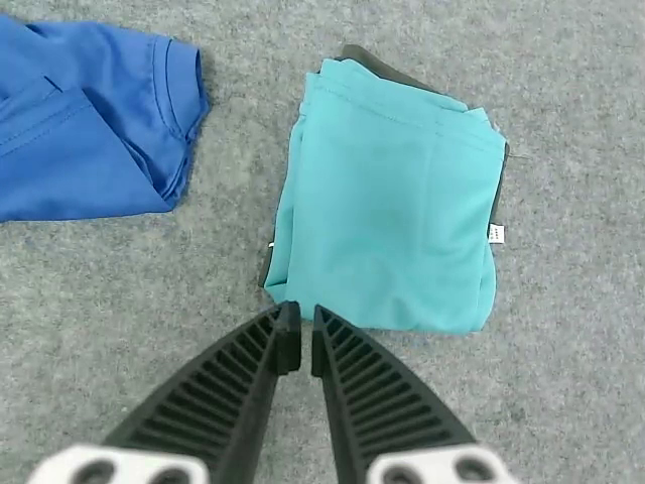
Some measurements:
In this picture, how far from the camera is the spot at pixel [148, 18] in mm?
Around 308 mm.
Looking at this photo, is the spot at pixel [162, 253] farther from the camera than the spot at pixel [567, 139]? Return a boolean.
False
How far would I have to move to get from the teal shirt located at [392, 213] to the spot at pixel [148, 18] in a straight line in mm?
Around 210 mm.
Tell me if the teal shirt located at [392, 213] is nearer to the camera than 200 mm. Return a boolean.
False
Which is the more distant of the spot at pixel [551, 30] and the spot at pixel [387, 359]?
The spot at pixel [551, 30].
